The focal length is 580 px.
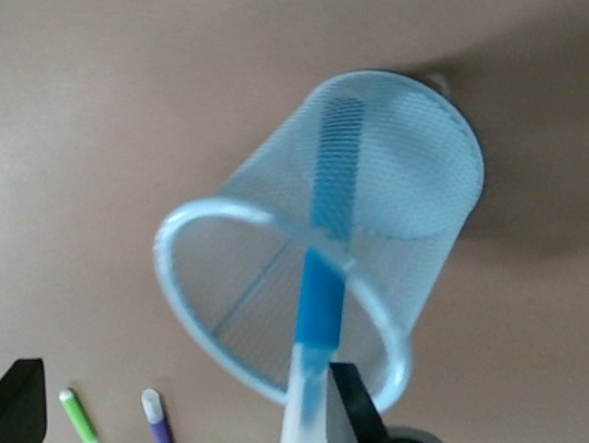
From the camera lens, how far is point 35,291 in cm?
55.8

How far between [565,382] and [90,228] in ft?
1.029

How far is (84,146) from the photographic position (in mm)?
359

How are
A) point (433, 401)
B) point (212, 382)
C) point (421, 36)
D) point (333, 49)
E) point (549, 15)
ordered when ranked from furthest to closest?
point (212, 382) > point (433, 401) > point (333, 49) > point (421, 36) > point (549, 15)

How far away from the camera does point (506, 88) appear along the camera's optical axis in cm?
20.7

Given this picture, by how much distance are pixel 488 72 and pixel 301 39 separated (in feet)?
0.240

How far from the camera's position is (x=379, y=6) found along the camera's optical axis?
0.687 ft

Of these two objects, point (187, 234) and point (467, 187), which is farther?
point (467, 187)

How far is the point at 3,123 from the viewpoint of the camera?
393 mm

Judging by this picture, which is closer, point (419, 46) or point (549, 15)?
point (549, 15)

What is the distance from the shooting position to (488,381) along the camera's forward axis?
0.305 metres

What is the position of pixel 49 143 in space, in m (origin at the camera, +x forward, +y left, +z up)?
(0.378, 0.168, 0.053)

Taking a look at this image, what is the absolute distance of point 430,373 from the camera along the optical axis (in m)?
0.324

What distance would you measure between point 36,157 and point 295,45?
24.9cm

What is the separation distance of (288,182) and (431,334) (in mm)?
166

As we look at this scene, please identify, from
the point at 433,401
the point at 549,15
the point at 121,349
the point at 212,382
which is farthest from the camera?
the point at 121,349

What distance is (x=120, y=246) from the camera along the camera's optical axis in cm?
41.3

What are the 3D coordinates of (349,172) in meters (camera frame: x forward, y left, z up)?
(0.183, -0.017, 0.016)

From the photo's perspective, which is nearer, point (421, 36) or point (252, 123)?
point (421, 36)

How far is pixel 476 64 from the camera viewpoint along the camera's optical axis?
206 millimetres

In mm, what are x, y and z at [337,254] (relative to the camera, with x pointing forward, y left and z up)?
(155, -11, -8)

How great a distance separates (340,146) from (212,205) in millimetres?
49

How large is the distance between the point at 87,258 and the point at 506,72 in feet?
1.163
